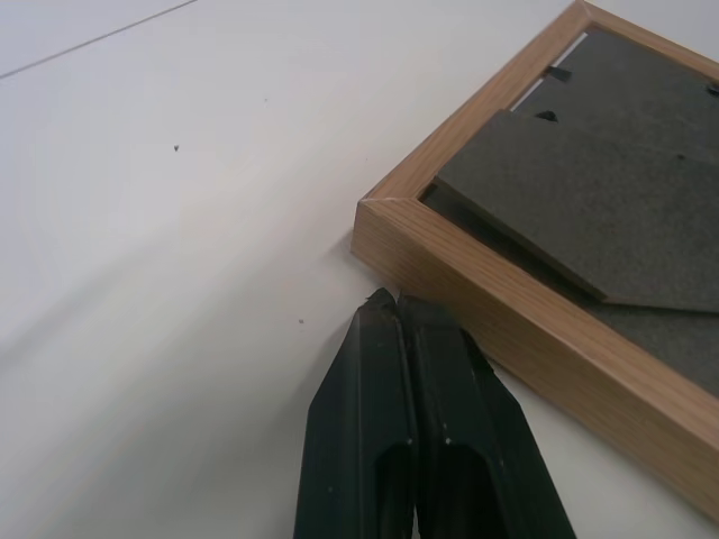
How far back from the lens is point x=424, y=275? 3.6 inches
how far away is point x=667, y=455 from the camera in this shot 3.2 inches
Give me the range from the camera to point x=498, y=345. 3.5 inches
How much distance separates the camera from point x=597, y=221? 3.7 inches
How far do you reckon point x=424, y=275 is from point x=597, y=221? 1.5 inches
